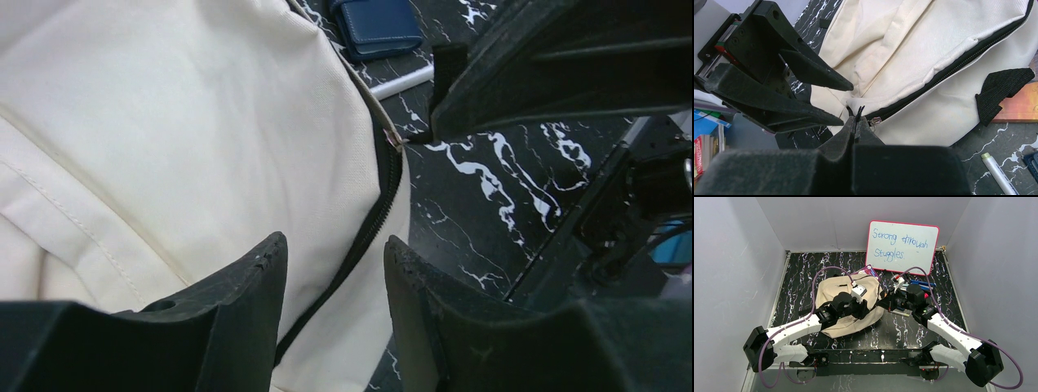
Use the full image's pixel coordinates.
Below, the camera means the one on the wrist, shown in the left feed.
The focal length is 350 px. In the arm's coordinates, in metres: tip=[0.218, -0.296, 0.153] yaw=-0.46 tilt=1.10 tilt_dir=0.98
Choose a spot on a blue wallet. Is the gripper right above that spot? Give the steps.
Blue wallet: pixel (371, 25)
Going straight down, the gripper lands at: (304, 252)
Offset right in the image: about 0.060 m
Offset up in the image: about 0.201 m
Image right, in the arm's axes = (cos(yaw), sin(yaw)) = (cos(-0.46), sin(-0.46)) = (0.896, -0.444)
Image up, in the arm's axes = (-sin(yaw), cos(yaw)) = (0.444, 0.896)
Move = offset right * image right + offset up * image up = 0.060 * (0.896, -0.444) + 0.201 * (0.444, 0.896) = (0.143, 0.153) m
Target = tip + move = (0.218, -0.296) + (0.143, 0.153) = (0.361, -0.143) m
Distance to move = sqrt(0.143^2 + 0.153^2) = 0.209 m
Lined up (within 0.02 m)? 0.209 >= 0.02, so no
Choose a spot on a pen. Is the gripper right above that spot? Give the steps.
Pen: pixel (403, 80)
Going straight down, the gripper lands at: (304, 252)
Offset right in the image: about 0.096 m
Offset up in the image: about 0.162 m
Image right, in the arm's axes = (cos(yaw), sin(yaw)) = (cos(-0.46), sin(-0.46)) = (0.896, -0.444)
Image up, in the arm's axes = (-sin(yaw), cos(yaw)) = (0.444, 0.896)
Move = offset right * image right + offset up * image up = 0.096 * (0.896, -0.444) + 0.162 * (0.444, 0.896) = (0.158, 0.103) m
Target = tip + move = (0.218, -0.296) + (0.158, 0.103) = (0.376, -0.193) m
Distance to move = sqrt(0.158^2 + 0.103^2) = 0.189 m
Lined up (within 0.02 m)? 0.189 >= 0.02, so no
